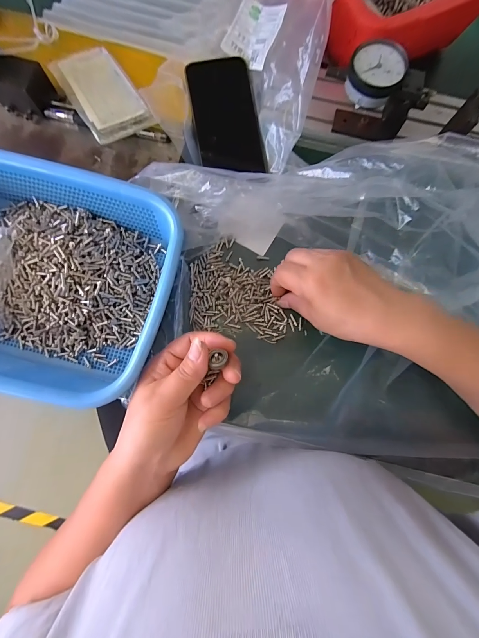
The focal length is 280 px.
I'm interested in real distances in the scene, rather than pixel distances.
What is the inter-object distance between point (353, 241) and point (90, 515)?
1.256ft

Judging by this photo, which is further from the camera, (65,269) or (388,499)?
(65,269)

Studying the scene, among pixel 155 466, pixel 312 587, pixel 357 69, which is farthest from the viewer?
pixel 357 69

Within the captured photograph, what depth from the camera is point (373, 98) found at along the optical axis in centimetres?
28.5

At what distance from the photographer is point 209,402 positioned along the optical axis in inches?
9.19

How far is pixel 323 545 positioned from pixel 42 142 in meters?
0.48

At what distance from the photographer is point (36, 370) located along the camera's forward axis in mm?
283

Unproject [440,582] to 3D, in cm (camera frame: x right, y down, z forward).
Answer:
(10.8, 14.2, 15.3)

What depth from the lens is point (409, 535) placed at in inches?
6.98

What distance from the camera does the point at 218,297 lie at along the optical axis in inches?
12.63

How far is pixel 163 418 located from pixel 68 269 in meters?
0.18

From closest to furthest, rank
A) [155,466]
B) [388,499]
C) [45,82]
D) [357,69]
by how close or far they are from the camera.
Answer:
[388,499], [155,466], [357,69], [45,82]

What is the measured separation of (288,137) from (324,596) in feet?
1.30

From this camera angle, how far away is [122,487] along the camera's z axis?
0.762 ft

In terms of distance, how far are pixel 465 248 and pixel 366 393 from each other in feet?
0.67

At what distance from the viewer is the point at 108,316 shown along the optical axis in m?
0.30

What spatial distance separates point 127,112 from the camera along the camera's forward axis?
1.072 ft

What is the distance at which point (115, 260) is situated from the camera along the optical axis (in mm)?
302

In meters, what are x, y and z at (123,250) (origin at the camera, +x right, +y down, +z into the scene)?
(-0.127, -0.076, 0.312)

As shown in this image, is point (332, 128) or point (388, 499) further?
point (332, 128)

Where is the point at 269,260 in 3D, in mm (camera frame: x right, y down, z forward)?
(36, -69, 337)

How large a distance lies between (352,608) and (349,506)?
0.06 meters
